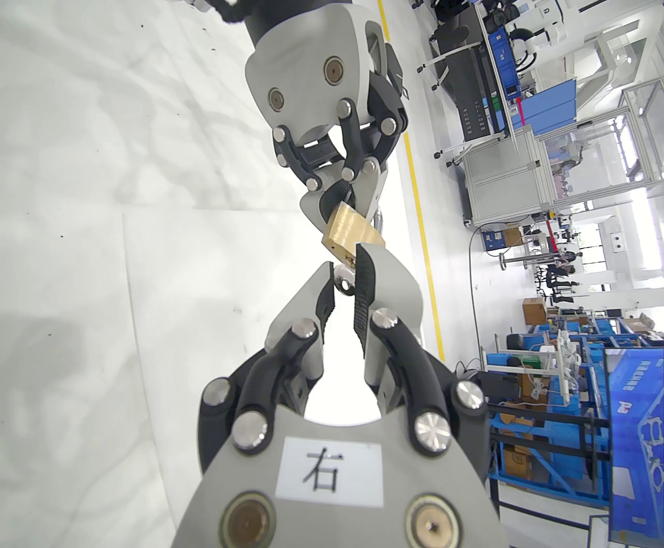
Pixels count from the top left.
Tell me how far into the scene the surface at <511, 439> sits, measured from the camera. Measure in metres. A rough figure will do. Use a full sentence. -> Looking through the camera, the surface at <511, 439> is about 1.88 metres away.
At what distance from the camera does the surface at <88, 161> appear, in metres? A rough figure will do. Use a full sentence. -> The range from the camera to the surface at <88, 161> is 0.17 metres.
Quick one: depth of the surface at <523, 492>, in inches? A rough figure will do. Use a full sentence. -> The surface at <523, 492> has a depth from the camera of 81 inches.
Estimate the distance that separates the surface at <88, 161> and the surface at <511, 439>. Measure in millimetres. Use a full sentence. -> The direct distance between the surface at <88, 161> and the surface at <511, 439> works out to 2843 millimetres.
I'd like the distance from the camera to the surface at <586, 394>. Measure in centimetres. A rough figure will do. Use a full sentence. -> From where the picture was taken, the surface at <586, 394> is about 284 centimetres away.
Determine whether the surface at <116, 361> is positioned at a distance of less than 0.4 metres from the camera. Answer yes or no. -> yes
